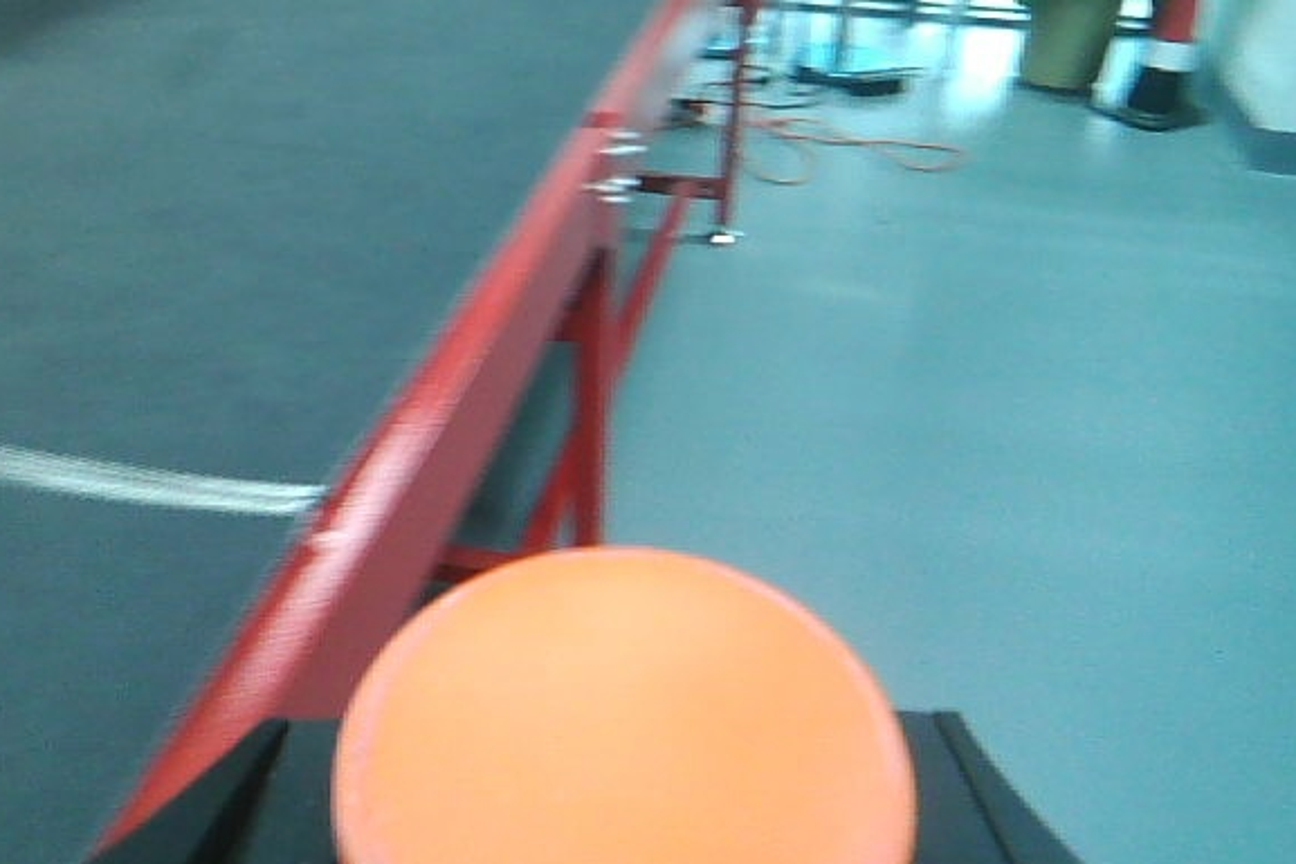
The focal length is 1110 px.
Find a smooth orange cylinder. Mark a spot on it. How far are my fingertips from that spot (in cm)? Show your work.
Where the fingertips would meet: at (590, 748), depth ≈ 12.0 cm
Smooth orange cylinder: at (625, 813), depth ≈ 8.3 cm
Ahead = object depth - fingertip depth = 8.3 - 12.0 = -3.7 cm
Right of the fingertips ≈ 0.3 cm
Down from the fingertips ≈ -0.5 cm
Straight-line distance = √(ahead² + right² + down²) = √((-3.7)² + 0.3² + (-0.5)²) = 3.7 cm
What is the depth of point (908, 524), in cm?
187.5
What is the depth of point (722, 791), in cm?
8.5
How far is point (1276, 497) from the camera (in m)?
1.914
